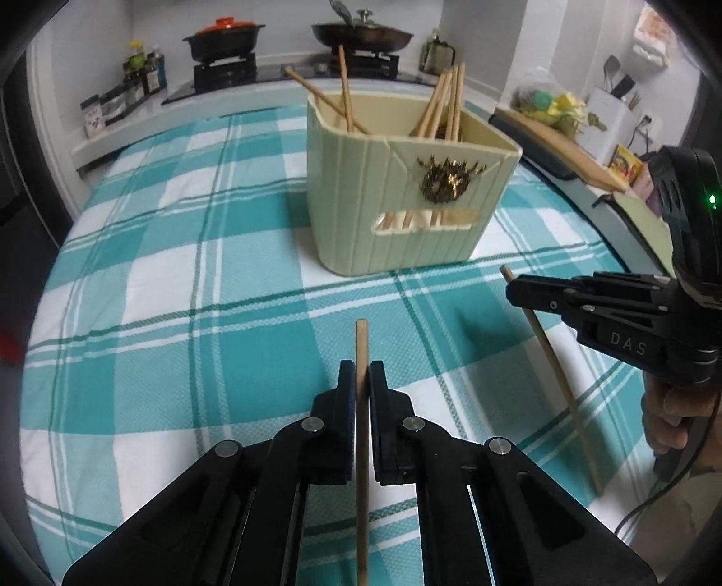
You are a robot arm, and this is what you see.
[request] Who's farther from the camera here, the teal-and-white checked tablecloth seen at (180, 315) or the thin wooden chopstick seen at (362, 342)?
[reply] teal-and-white checked tablecloth
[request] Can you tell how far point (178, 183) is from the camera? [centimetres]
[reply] 30.5
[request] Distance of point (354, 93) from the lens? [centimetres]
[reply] 20.9
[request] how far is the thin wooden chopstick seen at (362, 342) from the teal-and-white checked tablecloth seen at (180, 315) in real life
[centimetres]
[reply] 16.0
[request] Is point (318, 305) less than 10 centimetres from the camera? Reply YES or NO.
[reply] NO.
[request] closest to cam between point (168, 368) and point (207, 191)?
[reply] point (168, 368)
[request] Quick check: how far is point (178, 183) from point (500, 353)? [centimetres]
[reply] 43.4
